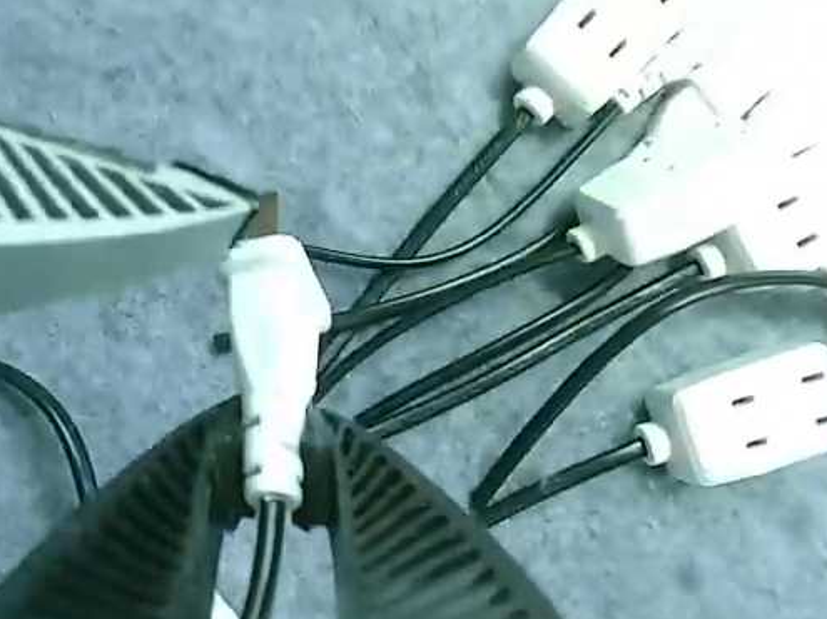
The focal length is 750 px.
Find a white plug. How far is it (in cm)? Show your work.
Pixel: (752, 414)
Edge pixels: (733, 361), (768, 471)
Span in pixels = sqrt((768 - 733)^2 + (471 - 361)^2) = 115 px
Real span: about 3.0 cm
Depth = focal length * real span / span in pixels = 750 * 3.0 / 115 = 19.6 cm
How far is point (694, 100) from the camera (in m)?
0.22
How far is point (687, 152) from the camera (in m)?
0.20
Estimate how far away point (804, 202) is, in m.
0.21
